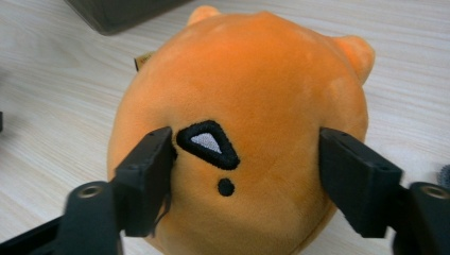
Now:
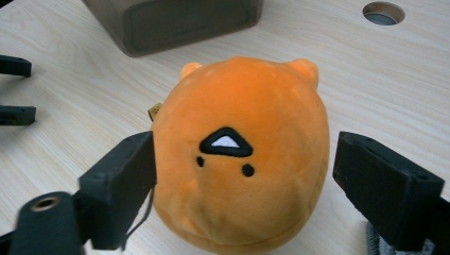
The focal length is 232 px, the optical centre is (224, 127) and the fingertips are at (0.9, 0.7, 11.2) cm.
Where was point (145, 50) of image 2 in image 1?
[124, 24]
